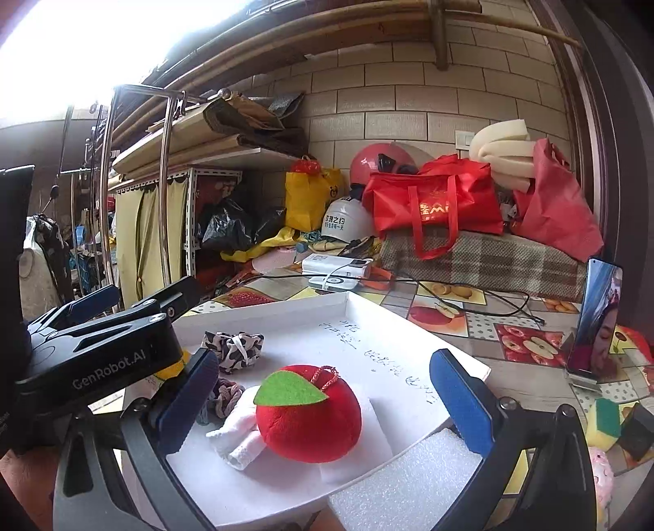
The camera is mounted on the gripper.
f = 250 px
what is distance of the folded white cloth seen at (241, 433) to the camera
134 millimetres or so.
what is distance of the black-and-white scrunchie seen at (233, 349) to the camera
231 millimetres or so.
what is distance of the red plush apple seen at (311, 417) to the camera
118 millimetres or so.
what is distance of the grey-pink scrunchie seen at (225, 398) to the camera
178 millimetres or so.
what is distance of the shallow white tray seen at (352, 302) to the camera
379 millimetres or so.
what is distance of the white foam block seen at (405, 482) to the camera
96 millimetres or so.
